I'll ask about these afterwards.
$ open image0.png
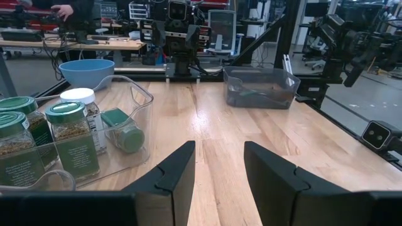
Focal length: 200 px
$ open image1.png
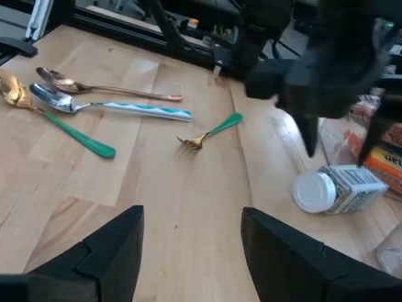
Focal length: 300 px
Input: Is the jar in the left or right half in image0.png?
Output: left
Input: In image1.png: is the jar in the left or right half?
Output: right
